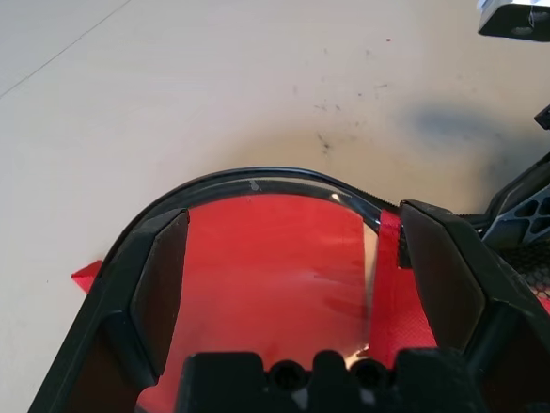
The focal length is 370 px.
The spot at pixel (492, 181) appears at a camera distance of twelve inches.
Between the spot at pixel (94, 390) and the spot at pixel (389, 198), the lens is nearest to the spot at pixel (94, 390).
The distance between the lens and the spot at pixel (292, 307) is nine inches.
